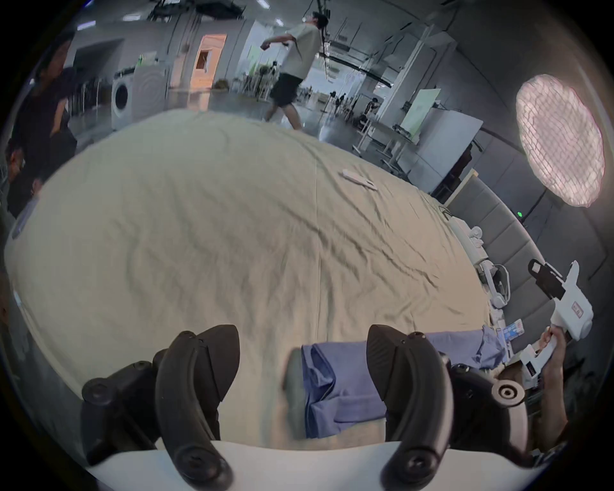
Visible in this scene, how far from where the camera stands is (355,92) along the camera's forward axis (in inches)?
183.62

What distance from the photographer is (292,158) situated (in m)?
0.567

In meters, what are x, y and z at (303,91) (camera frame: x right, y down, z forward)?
(-0.107, -5.297, 4.756)

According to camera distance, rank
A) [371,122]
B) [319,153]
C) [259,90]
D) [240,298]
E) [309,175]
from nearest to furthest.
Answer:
[240,298]
[309,175]
[319,153]
[371,122]
[259,90]

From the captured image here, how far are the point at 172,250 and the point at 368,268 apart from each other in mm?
346

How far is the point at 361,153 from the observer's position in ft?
10.137

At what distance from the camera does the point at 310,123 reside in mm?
3567

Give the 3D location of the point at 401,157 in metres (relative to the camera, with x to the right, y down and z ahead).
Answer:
(2.276, -2.160, 3.680)

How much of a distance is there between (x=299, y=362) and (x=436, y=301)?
381 mm

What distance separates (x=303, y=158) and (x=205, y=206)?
0.418 m

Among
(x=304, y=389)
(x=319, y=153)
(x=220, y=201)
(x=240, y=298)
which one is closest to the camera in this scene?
(x=304, y=389)

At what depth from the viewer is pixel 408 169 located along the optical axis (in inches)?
129.21

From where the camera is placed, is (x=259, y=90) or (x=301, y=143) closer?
(x=301, y=143)

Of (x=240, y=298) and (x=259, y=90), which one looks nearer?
(x=240, y=298)

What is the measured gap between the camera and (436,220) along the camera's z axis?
759 mm

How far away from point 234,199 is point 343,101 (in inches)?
273.43

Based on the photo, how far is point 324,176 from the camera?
0.553m

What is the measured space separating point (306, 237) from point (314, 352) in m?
0.203

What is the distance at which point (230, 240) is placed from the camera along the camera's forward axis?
271 millimetres

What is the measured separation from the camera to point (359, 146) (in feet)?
10.530

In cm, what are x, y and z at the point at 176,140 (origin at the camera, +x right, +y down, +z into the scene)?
(-42.6, -34.5, 42.6)

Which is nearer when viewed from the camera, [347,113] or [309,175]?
[309,175]

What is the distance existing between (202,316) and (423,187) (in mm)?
3491
